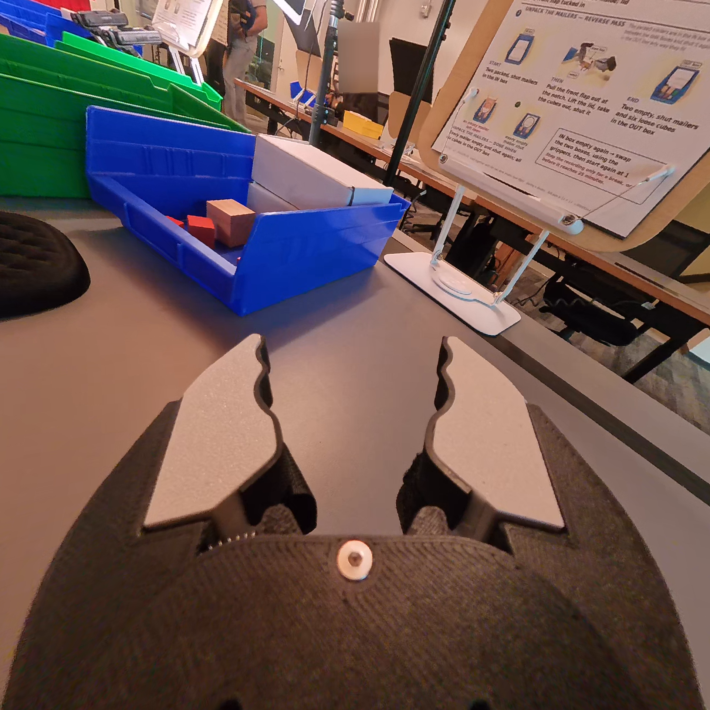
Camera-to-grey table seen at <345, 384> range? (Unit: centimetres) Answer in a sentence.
From where the picture was taken, the grey table seen at <345, 384> is about 26.1 cm away.
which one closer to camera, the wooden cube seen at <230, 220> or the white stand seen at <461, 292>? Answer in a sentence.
Between the wooden cube seen at <230, 220> and the white stand seen at <461, 292>, the one that comes first in depth is the wooden cube.
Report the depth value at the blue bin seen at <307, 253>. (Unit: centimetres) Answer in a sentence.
From the viewpoint of this photo, the blue bin seen at <307, 253> is 29.3 cm away.
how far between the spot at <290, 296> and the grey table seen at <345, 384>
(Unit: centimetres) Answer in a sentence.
From the spot at <290, 296> to the grey table seen at <345, 384> it is 12.9 cm.
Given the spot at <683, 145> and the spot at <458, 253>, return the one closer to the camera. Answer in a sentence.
Of the two, the spot at <683, 145> and the spot at <458, 253>, the one nearest the camera is the spot at <683, 145>.
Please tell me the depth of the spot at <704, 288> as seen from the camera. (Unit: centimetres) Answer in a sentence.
The distance from the camera to the spot at <704, 288> comes out to 442.4 cm.
